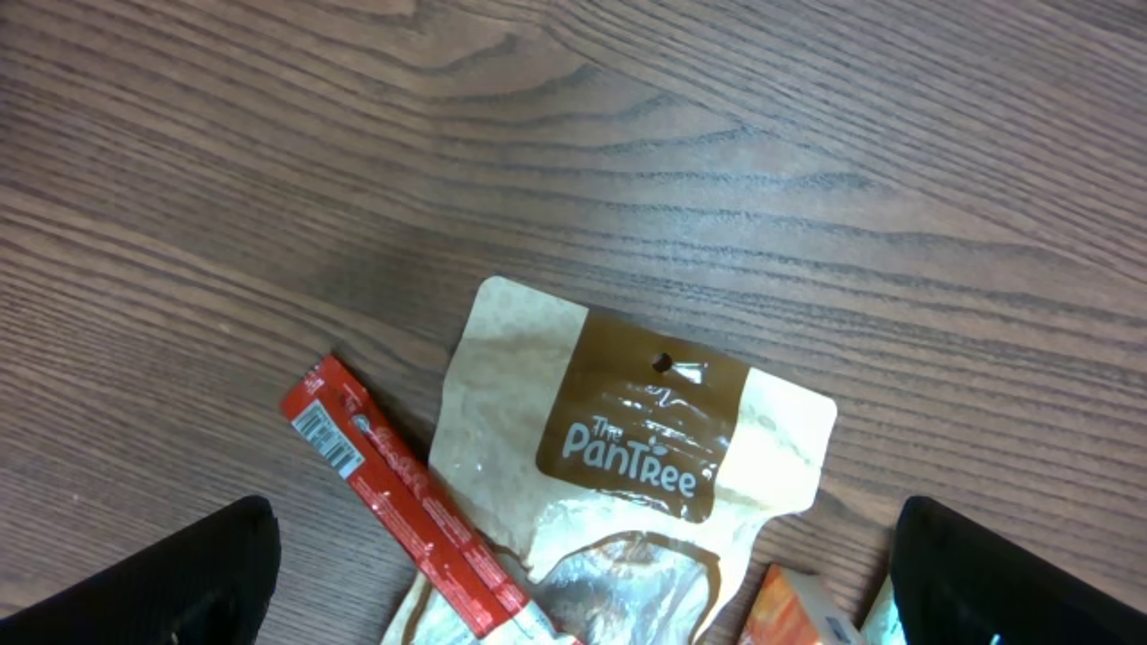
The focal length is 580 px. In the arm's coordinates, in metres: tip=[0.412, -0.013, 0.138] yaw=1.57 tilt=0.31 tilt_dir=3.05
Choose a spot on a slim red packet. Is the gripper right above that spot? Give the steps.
Slim red packet: at (332, 412)
Where the gripper would land: (563, 362)
Offset right in the image ≈ -0.093 m
Offset up in the image ≈ -0.022 m
Image right, in the arm's axes = (cos(yaw), sin(yaw)) = (cos(1.57), sin(1.57)) = (0.001, 1.000)
Image up, in the arm's axes = (-sin(yaw), cos(yaw)) = (-1.000, 0.001)
Move = offset right * image right + offset up * image up = -0.093 * (0.001, 1.000) + (-0.022) * (-1.000, 0.001) = (0.022, -0.093) m
New position = tip + move = (0.412, -0.013) + (0.022, -0.093) = (0.434, -0.106) m
Length of the move = sqrt(0.022^2 + (-0.093)^2) = 0.096 m
Lined up (within 0.02 m)? 0.096 >= 0.02, so no
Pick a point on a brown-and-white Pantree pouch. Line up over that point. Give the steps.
Brown-and-white Pantree pouch: at (622, 450)
Where the gripper would land: (563, 362)
Offset right in the image ≈ 0.022 m
Offset up in the image ≈ -0.032 m
Image right, in the arm's axes = (cos(yaw), sin(yaw)) = (cos(1.57), sin(1.57)) = (0.001, 1.000)
Image up, in the arm's axes = (-sin(yaw), cos(yaw)) = (-1.000, 0.001)
Move = offset right * image right + offset up * image up = 0.022 * (0.001, 1.000) + (-0.032) * (-1.000, 0.001) = (0.032, 0.022) m
New position = tip + move = (0.412, -0.013) + (0.032, 0.022) = (0.444, 0.009) m
Length of the move = sqrt(0.032^2 + 0.022^2) = 0.039 m
Lined up to begin with (within 0.02 m)? 0.039 >= 0.02, so no
